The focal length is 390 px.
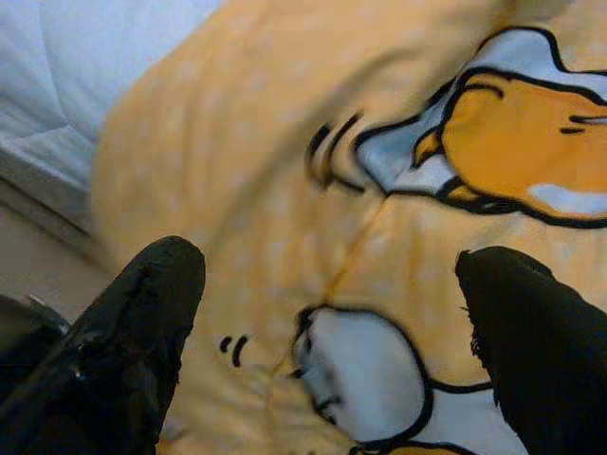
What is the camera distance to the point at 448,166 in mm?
195

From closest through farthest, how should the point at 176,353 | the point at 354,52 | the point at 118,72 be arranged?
the point at 176,353, the point at 354,52, the point at 118,72

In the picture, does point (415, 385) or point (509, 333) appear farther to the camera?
point (415, 385)

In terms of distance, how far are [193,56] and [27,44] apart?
0.146 m

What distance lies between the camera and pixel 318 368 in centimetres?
24.1

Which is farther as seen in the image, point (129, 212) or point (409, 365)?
point (129, 212)

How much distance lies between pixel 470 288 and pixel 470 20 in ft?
0.534

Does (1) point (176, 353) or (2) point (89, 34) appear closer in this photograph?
(1) point (176, 353)

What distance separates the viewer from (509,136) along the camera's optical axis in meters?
0.205

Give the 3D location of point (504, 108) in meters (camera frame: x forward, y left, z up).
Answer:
(0.210, -0.111, 0.064)

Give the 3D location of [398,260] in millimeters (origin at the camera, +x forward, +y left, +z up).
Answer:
(197, -50, -18)

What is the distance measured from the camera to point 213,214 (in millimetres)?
220

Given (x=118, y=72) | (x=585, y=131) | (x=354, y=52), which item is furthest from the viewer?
(x=118, y=72)

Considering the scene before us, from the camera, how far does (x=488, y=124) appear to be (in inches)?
8.09

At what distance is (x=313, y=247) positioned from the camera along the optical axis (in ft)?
0.696

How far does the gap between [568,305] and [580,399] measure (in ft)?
0.055

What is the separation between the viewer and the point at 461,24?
0.194 m

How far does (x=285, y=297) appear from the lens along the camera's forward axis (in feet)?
0.753

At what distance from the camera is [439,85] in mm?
200

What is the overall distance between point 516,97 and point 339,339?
17.1cm

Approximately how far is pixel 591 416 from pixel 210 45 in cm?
22.1

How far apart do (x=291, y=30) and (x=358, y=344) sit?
0.173 meters

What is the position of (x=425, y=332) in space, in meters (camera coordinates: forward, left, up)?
(0.199, -0.064, -0.056)
